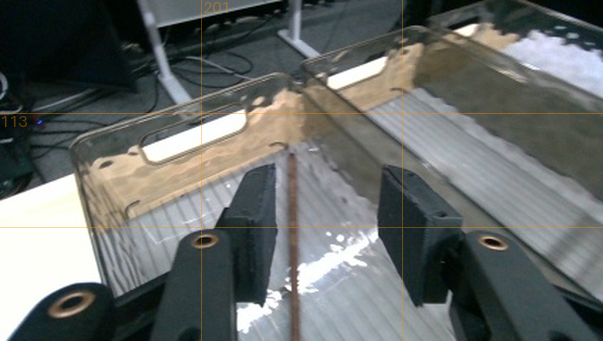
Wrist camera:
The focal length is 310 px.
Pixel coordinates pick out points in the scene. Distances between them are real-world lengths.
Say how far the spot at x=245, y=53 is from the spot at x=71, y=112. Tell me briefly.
Straight line: 87.9 cm.
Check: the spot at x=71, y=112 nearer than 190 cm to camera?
Yes
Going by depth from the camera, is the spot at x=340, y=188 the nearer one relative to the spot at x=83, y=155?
No
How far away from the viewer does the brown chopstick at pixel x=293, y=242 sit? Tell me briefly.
Its depth is about 22.5 cm.
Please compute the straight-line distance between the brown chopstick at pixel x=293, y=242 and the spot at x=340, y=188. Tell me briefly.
Looks like 5.5 cm.
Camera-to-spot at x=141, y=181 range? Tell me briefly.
I'd say 23.8 cm.
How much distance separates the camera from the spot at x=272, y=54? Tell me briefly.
The spot at x=272, y=54 sits about 171.4 cm away.
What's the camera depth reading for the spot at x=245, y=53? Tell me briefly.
Estimated at 170.4 cm.
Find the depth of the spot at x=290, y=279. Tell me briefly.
Somewhere near 21.3 cm.
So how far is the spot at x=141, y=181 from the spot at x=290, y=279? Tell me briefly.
roughly 13.7 cm
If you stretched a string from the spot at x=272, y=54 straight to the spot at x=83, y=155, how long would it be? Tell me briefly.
About 164.8 cm apart.
